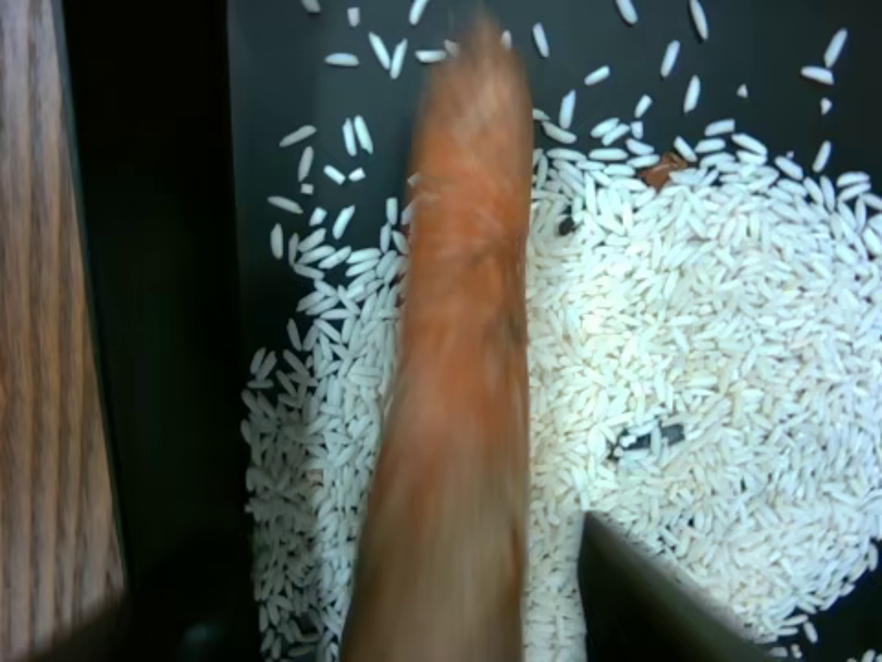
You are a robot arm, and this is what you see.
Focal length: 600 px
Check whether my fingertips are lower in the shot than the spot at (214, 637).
No.
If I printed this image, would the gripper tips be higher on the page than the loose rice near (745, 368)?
No.
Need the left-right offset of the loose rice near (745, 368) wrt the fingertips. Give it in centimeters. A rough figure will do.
Probably 8cm right.
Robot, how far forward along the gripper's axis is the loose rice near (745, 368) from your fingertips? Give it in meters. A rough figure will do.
Approximately 0.05m.
